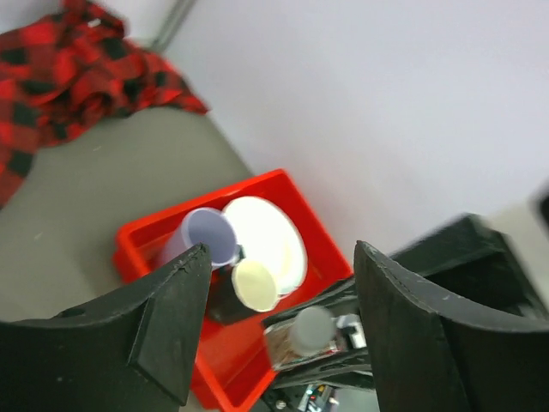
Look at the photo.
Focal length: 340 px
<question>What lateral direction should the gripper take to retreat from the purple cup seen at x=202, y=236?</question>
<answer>Right</answer>
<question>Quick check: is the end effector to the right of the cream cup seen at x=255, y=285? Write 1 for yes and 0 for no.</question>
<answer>1</answer>
